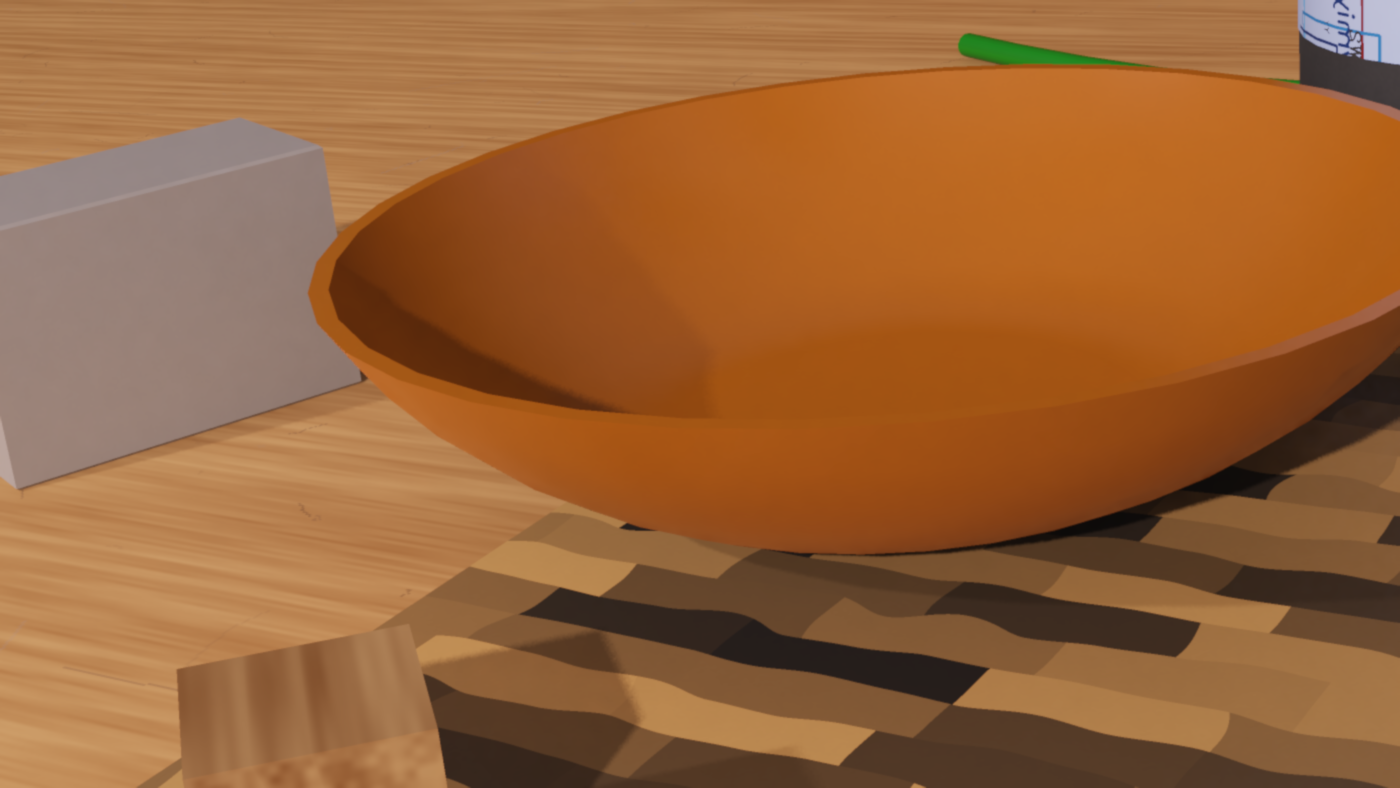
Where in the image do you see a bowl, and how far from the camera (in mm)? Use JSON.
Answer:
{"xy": [888, 298], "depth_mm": 411}

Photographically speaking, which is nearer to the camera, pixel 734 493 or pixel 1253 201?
pixel 734 493

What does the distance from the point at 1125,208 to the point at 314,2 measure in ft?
1.354

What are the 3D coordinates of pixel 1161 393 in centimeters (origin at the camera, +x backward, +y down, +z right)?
(-27.7, 0.0, 5.3)

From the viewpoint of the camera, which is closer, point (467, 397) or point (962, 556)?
point (467, 397)

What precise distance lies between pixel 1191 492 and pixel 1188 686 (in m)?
0.057

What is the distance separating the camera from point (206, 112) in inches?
24.75

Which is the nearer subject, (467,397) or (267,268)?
(467,397)

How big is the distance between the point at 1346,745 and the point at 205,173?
21.1 centimetres

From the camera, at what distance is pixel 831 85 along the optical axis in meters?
0.430

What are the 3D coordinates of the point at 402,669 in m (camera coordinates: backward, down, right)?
(-0.254, 0.029, -0.032)

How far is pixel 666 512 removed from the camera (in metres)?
0.302

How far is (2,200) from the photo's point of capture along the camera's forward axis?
390 millimetres

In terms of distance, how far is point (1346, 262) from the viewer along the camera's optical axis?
14.27 inches

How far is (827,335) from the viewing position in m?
0.402

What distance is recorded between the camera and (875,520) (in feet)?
0.965

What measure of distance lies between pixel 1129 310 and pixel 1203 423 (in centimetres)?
10.7

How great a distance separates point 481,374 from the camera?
14.52 inches
